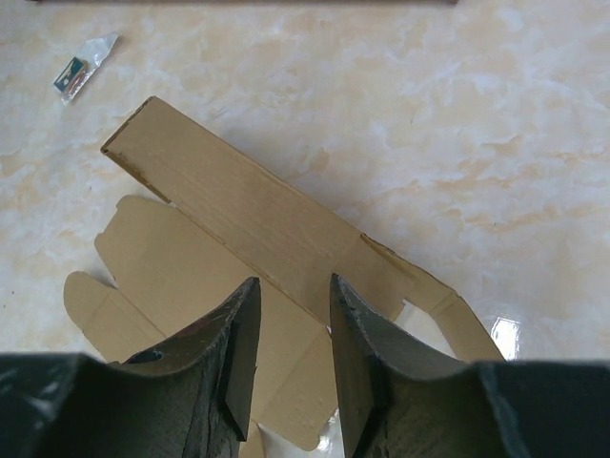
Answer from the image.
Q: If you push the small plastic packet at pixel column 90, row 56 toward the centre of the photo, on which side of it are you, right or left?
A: left
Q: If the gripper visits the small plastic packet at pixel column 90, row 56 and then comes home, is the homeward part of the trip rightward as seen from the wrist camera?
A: yes
